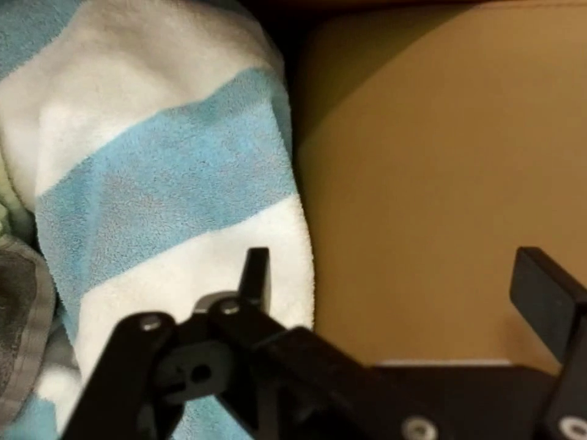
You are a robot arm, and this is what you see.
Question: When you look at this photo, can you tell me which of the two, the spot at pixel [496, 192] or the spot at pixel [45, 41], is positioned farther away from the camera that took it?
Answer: The spot at pixel [45, 41].

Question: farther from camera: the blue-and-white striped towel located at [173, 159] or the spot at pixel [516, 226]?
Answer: The blue-and-white striped towel located at [173, 159].

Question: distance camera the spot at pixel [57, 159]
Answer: 0.327 metres.

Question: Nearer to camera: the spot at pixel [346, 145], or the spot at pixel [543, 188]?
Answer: The spot at pixel [543, 188].

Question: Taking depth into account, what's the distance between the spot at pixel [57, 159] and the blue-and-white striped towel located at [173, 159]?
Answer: 0.080 metres.

